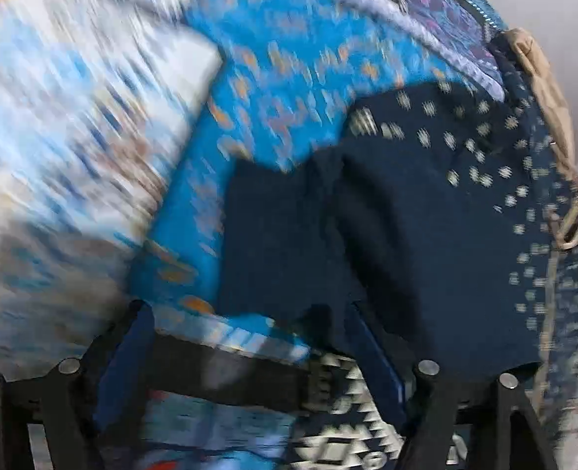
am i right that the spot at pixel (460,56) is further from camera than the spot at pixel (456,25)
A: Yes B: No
B
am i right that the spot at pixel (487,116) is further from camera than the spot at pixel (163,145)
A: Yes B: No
A
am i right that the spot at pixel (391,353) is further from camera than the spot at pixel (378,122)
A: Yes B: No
B
